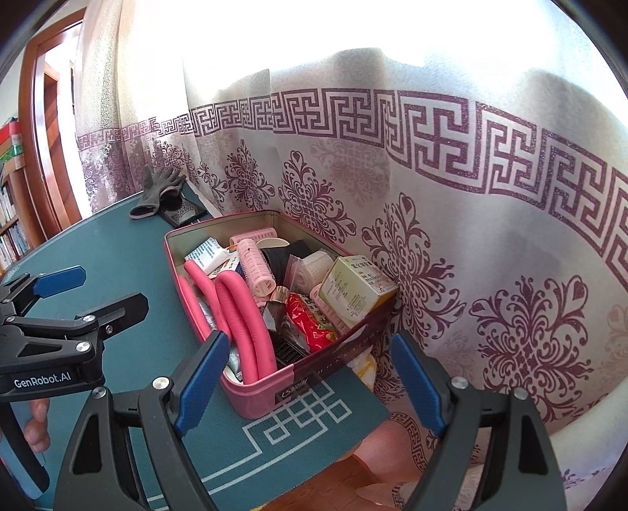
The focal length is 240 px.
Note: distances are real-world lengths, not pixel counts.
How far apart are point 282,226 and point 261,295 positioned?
15.9cm

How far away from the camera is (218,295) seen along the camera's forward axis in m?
0.204

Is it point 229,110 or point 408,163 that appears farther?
point 229,110

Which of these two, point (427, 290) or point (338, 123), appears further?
point (338, 123)

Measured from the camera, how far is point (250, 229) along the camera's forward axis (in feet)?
1.203

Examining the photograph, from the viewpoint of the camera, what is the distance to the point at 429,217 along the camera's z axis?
5.22 inches

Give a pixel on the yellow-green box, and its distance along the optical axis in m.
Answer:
(355, 287), 0.201 m

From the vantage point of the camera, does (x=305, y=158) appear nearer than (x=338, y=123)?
No

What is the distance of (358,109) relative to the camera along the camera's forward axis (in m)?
0.169

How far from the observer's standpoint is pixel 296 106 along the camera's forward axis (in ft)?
0.656

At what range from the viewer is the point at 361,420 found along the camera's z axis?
0.175 meters

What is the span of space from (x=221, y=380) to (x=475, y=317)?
205 mm

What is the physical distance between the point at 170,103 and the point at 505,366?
92.7 centimetres

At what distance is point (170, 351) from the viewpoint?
224 mm

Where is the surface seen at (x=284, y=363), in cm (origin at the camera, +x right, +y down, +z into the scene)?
(-2.2, 8.3, 20.0)

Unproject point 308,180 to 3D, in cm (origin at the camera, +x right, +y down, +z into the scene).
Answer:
(-0.2, -10.0, 26.0)

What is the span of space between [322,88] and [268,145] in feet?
0.447

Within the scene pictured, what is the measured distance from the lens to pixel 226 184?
1.236ft
